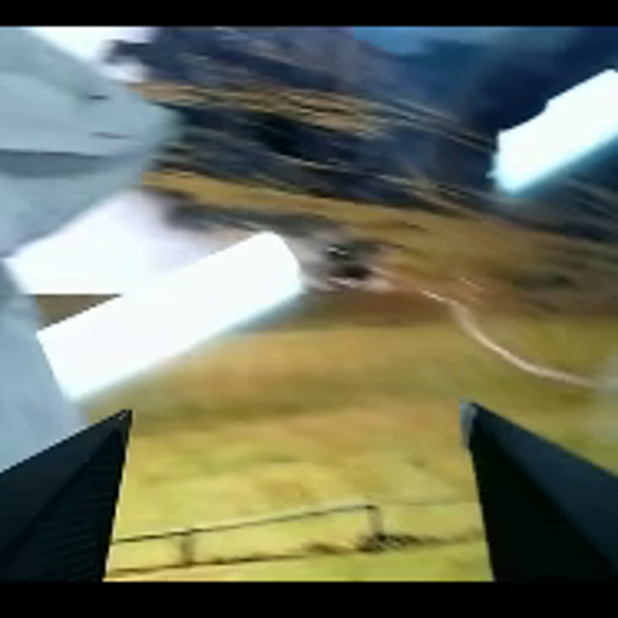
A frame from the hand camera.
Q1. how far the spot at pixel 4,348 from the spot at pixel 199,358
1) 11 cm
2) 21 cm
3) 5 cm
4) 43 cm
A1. 1) 11 cm

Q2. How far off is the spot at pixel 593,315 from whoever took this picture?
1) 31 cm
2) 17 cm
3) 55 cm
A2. 3) 55 cm

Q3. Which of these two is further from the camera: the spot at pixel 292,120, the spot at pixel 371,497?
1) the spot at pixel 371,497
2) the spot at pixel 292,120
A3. 2) the spot at pixel 292,120

